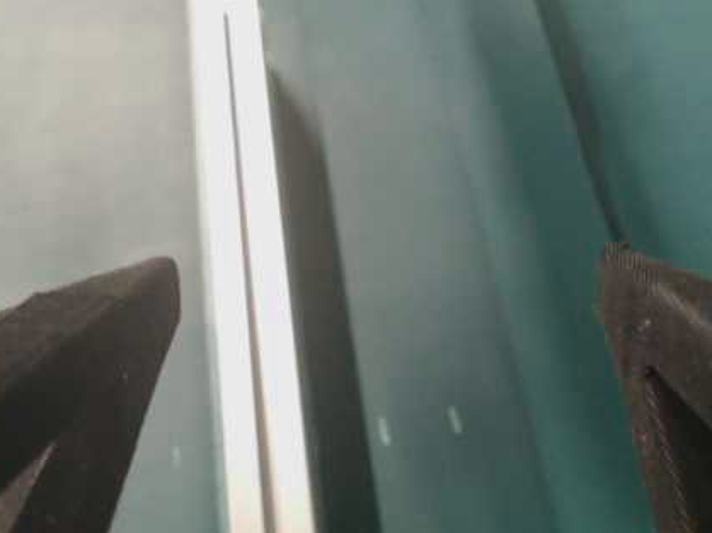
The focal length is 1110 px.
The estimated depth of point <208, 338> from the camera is 48.1 cm.
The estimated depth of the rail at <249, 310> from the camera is 44.4 cm.
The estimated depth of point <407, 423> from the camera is 45.6 cm.
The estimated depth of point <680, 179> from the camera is 51.9 cm.
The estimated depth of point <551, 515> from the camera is 43.1 cm.
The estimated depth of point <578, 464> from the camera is 44.1 cm.
